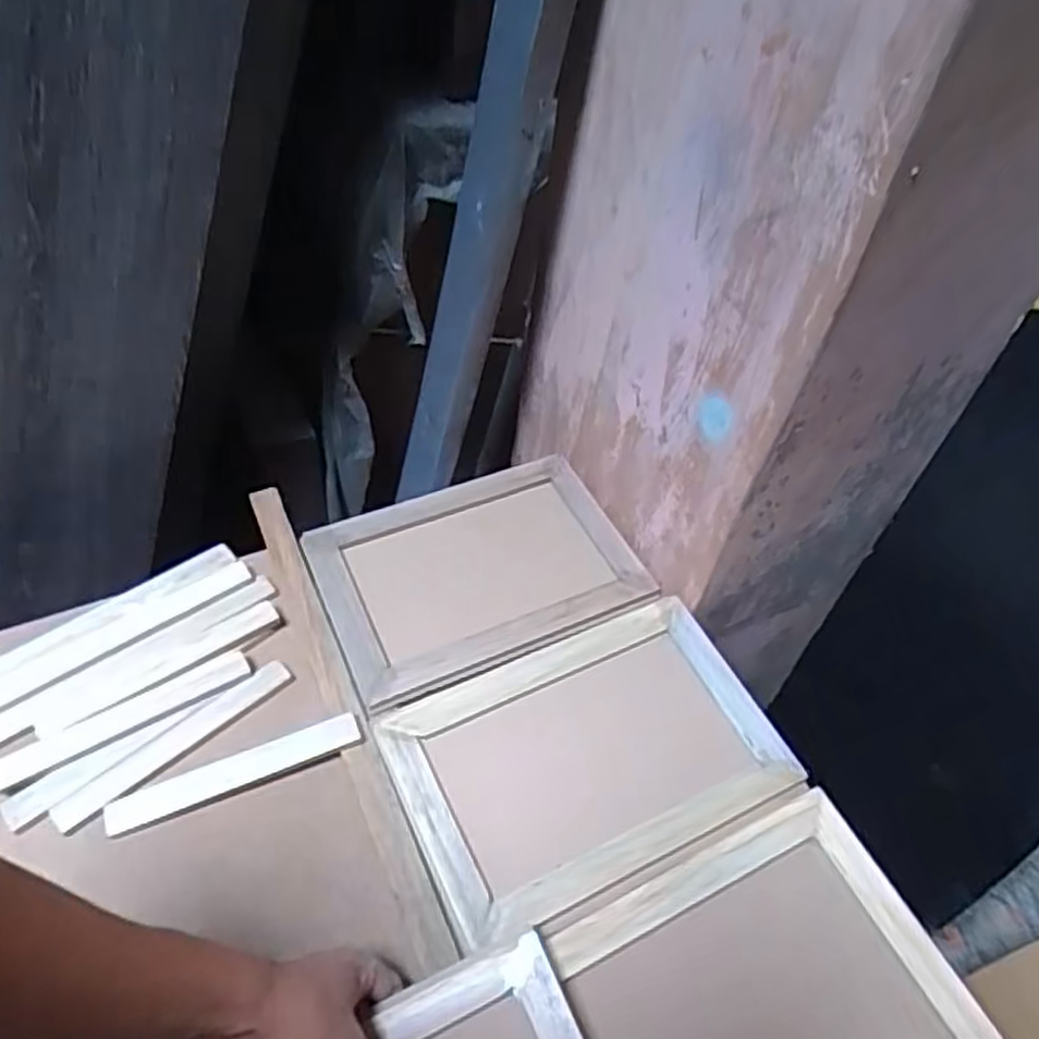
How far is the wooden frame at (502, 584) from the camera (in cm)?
81.5
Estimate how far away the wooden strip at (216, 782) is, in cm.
67.1
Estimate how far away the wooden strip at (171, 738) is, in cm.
68.6
